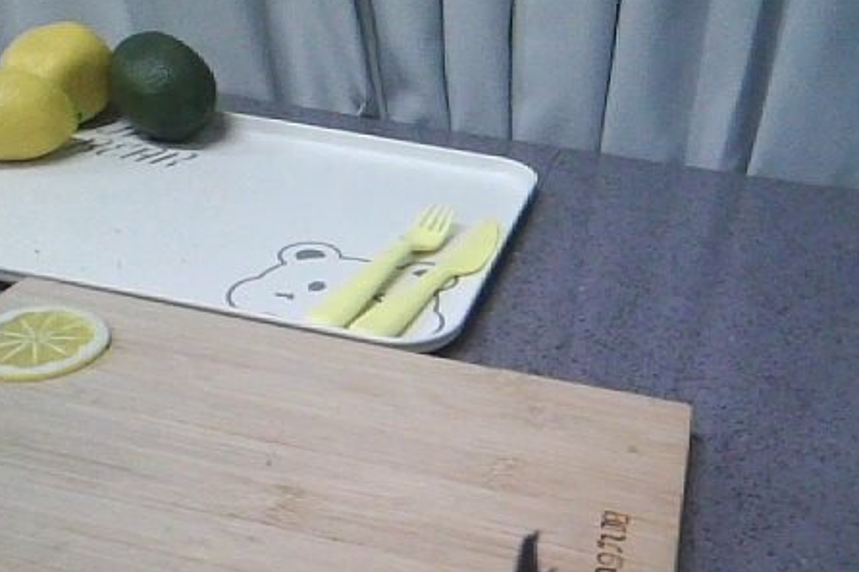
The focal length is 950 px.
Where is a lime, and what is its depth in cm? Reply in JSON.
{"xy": [164, 91], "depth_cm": 63.3}
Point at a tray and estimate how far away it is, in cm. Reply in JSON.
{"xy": [251, 218], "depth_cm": 57.9}
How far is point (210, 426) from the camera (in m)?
0.381
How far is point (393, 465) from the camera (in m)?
0.370
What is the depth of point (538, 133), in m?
0.744
